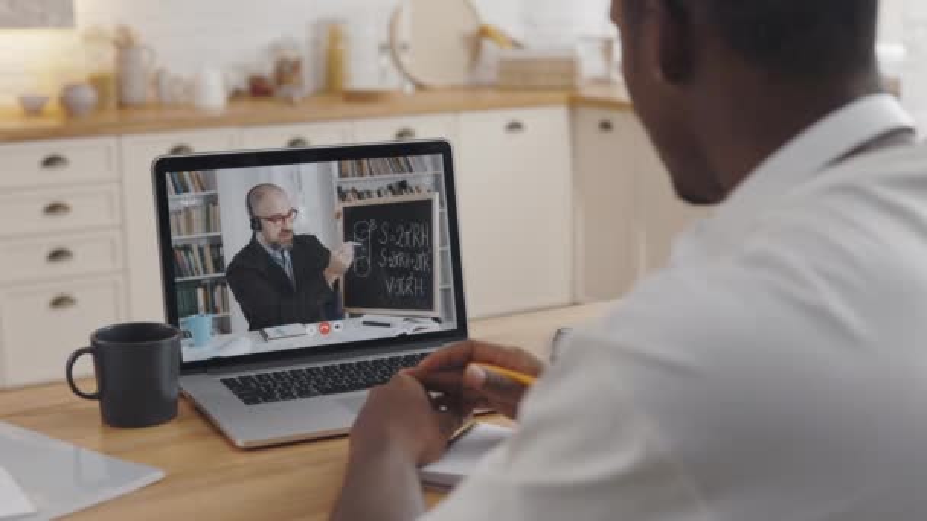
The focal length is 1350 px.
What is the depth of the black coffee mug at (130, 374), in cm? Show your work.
Edge pixels: (64, 371), (180, 371)
Physical size: about 12.3 cm
Size in the image = 180 - 64 = 116 px
Depth = focal length * physical size / size in the image = 1350 * 12.3 / 116 = 143.1 cm
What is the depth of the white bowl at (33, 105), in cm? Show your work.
Edge pixels: (18, 101), (48, 101)
Physical size: about 8.5 cm
Size in the image = 48 - 18 = 30 px
Depth = focal length * physical size / size in the image = 1350 * 8.5 / 30 = 382.5 cm
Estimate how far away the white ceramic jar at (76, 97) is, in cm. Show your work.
Edge pixels: (60, 99), (97, 99)
Physical size: about 10.8 cm
Size in the image = 97 - 60 = 37 px
Depth = focal length * physical size / size in the image = 1350 * 10.8 / 37 = 394.1 cm
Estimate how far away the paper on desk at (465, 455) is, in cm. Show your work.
Edge pixels: (430, 485), (501, 425)
Physical size: about 9.0 cm
Size in the image = sqrt((501 - 430)^2 + (485 - 425)^2) = 93 px
Depth = focal length * physical size / size in the image = 1350 * 9.0 / 93 = 130.6 cm
